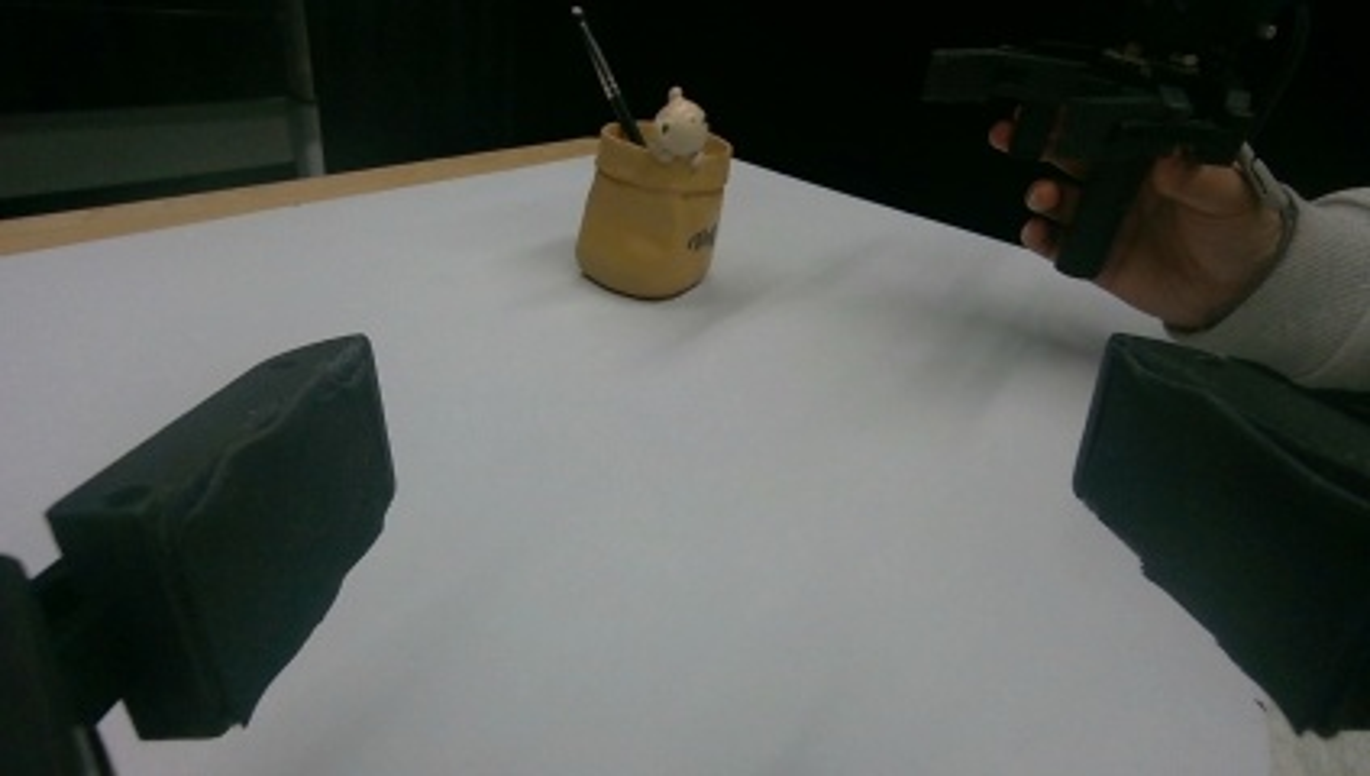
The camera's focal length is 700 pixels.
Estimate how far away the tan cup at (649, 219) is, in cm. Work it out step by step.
Real size ≈ 7.2 cm
Edges: (635, 297), (661, 160)
Apparent size = √((661 - 635)² + (297 - 160)²) = 139 px
Distance = focal length × real size / apparent size = 700 × 7.2 / 139 = 36.3 cm
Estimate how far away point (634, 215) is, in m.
0.36
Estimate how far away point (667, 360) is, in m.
0.34
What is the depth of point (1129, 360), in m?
0.08
